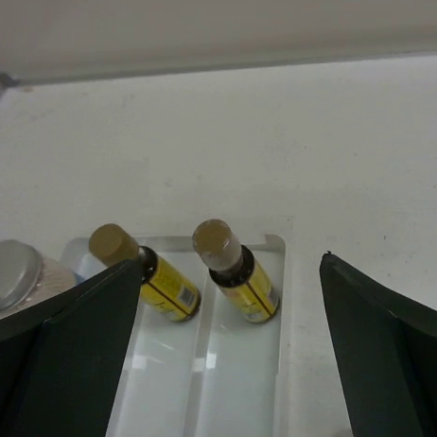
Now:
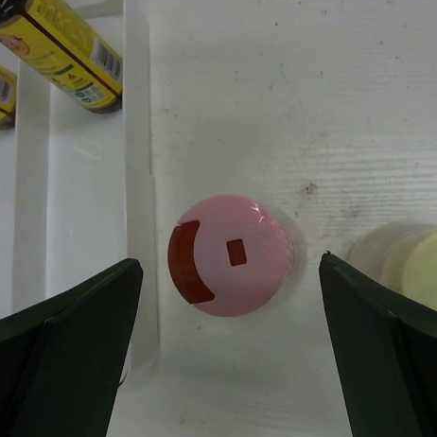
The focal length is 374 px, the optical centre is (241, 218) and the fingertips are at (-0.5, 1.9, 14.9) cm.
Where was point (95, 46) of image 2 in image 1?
[269, 289]
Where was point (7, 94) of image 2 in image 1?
[191, 302]
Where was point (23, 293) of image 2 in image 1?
out of view
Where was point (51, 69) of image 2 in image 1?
[242, 304]
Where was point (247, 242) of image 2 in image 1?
out of view
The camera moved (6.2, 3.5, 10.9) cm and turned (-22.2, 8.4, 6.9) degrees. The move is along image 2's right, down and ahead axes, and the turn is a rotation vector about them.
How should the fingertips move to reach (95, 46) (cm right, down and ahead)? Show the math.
Same point in image 1: (269, 289)
Lens distortion: small
Corrected for the turn = (269, 289) rotated by (22.2, -8.4, -6.9) degrees = (213, 142)
Parallax in x = 213 - 95 = 118 px
Pixels from centre = 213 - 241 = -28 px
Depth = (focal length * move right - pixels from centre * move ahead) / parallax = (374 * 6.2 - (-28) * 10.9) / 118 = (2318.8 - (-305.2)) / 118 = 2624 / 118 = 22.2 cm
Right of the camera: about -8.8 cm
Down from the camera: about -10.3 cm
Offset = (right, down, depth) - fingertips = (-8.8, -10.3, 22.2) - (-0.5, 1.9, 14.9) = (-8.3, -12.2, 7.3) cm
Between the fingers? no
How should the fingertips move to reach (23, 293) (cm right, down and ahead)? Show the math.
Same point in image 1: out of view, so can't triangulate
Depth: about 24.8 cm
Right of the camera: about -14.7 cm
Down from the camera: about 5.1 cm
Offset = (right, down, depth) - fingertips = (-14.7, 5.1, 24.8) - (-0.5, 1.9, 14.9) = (-14.2, 3.2, 9.9) cm
Between the fingers? no
